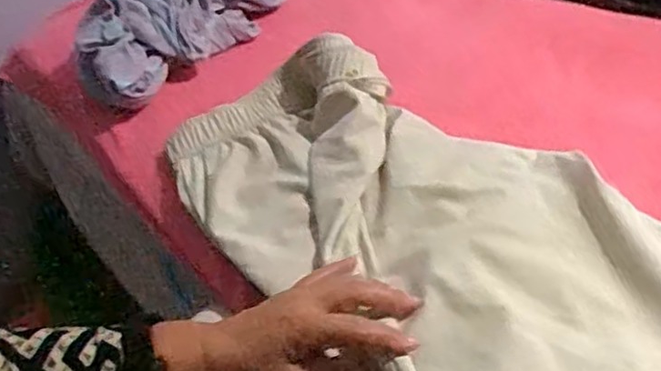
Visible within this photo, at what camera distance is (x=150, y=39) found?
2.774 ft

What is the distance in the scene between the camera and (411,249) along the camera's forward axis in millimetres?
608

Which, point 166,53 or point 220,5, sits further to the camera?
point 220,5

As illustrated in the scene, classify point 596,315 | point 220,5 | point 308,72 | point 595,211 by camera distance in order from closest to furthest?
point 596,315
point 595,211
point 308,72
point 220,5

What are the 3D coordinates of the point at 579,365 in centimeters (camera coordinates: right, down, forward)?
(17.4, 12.5, 49.3)

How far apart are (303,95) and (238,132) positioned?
0.276 ft

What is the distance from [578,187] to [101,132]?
1.830 feet

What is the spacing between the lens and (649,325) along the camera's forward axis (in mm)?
505

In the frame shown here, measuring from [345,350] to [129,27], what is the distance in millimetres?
506

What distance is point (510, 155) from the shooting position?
663 mm

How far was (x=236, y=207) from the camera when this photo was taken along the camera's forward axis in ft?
2.234

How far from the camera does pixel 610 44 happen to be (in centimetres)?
87.6

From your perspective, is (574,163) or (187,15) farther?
(187,15)

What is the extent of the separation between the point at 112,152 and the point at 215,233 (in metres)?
0.251

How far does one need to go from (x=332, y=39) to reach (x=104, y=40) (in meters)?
0.297

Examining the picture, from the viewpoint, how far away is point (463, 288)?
557 millimetres

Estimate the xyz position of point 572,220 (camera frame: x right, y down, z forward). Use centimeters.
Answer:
(20.1, 2.9, 58.2)

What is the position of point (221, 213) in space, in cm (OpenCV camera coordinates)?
(-10.6, 2.7, 67.5)

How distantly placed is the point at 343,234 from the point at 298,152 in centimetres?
13.8

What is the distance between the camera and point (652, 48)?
852 millimetres

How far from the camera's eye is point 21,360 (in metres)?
0.485

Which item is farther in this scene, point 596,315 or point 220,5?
point 220,5

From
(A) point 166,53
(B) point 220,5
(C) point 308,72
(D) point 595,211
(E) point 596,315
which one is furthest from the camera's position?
(B) point 220,5
